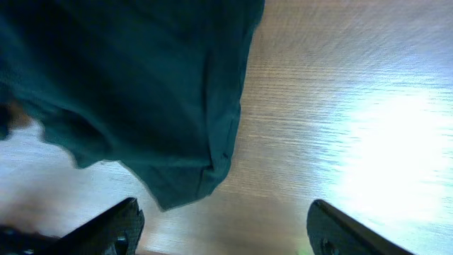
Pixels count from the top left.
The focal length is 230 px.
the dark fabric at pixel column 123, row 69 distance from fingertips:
6 in.
